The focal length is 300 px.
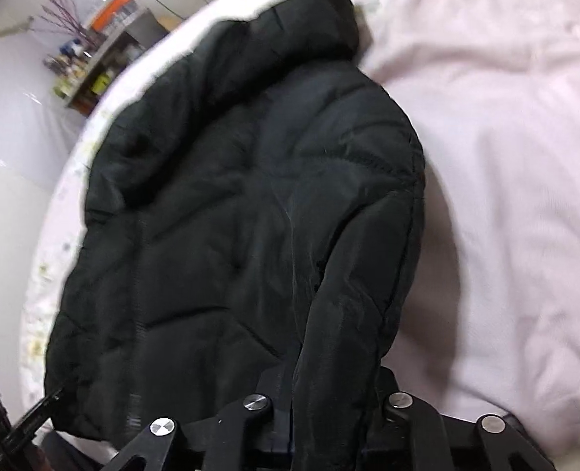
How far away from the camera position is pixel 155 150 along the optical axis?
28.9 centimetres

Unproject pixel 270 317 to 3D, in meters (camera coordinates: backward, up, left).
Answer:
(-0.142, -0.039, 0.010)

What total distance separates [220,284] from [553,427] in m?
0.196

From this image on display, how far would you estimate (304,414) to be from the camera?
6.9 cm

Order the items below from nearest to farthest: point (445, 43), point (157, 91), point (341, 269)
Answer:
1. point (341, 269)
2. point (445, 43)
3. point (157, 91)

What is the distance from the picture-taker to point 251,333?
14.6 cm

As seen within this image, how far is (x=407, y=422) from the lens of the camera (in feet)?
0.208

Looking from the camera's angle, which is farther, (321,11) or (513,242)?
(321,11)

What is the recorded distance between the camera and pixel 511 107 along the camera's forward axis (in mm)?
142

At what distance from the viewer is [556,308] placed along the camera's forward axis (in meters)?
0.096

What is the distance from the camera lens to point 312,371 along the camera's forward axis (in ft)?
0.250

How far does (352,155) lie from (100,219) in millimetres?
387

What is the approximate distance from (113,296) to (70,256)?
358 mm

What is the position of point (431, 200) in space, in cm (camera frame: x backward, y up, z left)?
(-15.0, 2.0, -7.5)

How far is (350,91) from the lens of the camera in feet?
0.571

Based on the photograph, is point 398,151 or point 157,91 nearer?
point 398,151

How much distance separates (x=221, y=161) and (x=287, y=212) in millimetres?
98

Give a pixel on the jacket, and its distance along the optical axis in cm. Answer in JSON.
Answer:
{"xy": [247, 192], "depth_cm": 19.3}
